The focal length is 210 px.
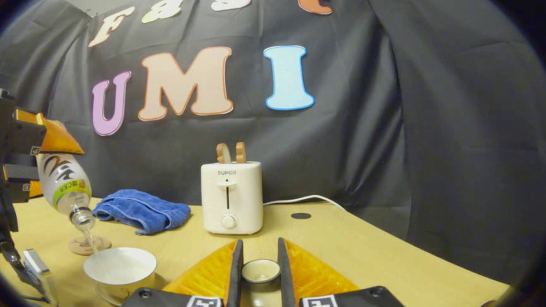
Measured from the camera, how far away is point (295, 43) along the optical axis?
72.1 cm

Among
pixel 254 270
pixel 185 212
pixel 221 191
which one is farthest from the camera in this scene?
pixel 185 212

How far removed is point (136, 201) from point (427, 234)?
87.4 centimetres

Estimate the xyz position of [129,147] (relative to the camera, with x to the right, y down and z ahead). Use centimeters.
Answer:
(-56.9, -3.2, 66.2)

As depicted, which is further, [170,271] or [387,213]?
[387,213]

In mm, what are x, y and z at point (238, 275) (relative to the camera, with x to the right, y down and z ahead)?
(-18, 78, 94)

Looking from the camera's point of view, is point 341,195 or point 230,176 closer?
point 230,176

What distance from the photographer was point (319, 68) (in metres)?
0.706

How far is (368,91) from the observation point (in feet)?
2.117

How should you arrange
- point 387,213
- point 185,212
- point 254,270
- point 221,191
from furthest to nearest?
point 387,213 → point 185,212 → point 221,191 → point 254,270

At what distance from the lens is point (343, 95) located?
65.3cm

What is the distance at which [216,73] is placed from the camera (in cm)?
70.1

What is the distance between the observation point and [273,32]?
726mm

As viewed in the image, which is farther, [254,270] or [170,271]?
[170,271]

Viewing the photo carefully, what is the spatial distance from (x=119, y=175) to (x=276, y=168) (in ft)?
2.111

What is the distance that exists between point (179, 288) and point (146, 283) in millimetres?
134

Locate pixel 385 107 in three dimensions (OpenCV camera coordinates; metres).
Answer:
(0.396, -0.183, 0.615)

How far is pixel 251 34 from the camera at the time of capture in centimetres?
71.7

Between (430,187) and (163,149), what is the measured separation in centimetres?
94.2

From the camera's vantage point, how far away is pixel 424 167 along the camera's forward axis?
0.522 meters

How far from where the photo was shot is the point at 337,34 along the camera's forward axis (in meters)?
0.709

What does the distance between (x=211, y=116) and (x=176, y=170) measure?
0.266 metres

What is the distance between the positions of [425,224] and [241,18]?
1.161m
